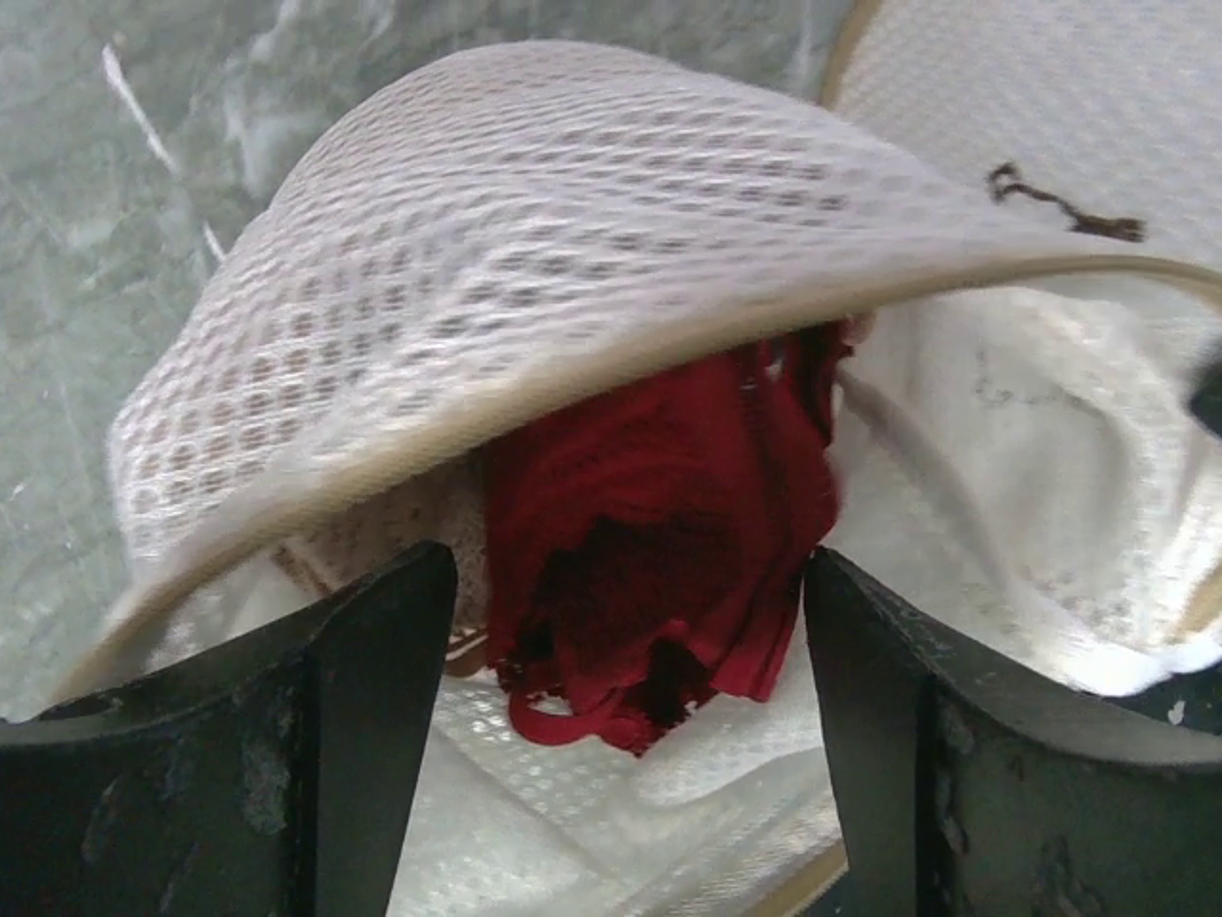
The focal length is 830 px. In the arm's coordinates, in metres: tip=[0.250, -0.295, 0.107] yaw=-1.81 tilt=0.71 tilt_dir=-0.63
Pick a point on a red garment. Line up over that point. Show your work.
Red garment: at (659, 491)
Where the gripper would land: (626, 560)
Gap right in the picture ≈ 0.001 m
Gap up in the picture ≈ 0.018 m
Picture right, in the arm's axes = (cos(yaw), sin(yaw)) = (cos(-1.81), sin(-1.81)) = (-0.237, -0.972)
Picture up, in the arm's axes = (-sin(yaw), cos(yaw)) = (0.972, -0.237)
Move = gap right × picture right + gap up × picture up = 0.001 × (-0.237, -0.972) + 0.018 × (0.972, -0.237) = (0.017, -0.005) m
Goal = tip + move = (0.250, -0.295) + (0.017, -0.005) = (0.267, -0.300) m
Distance to move = √(0.017² + (-0.005)²) = 0.018 m
Lined up before the move (within 0.02 m)? 0.018 < 0.02, so yes
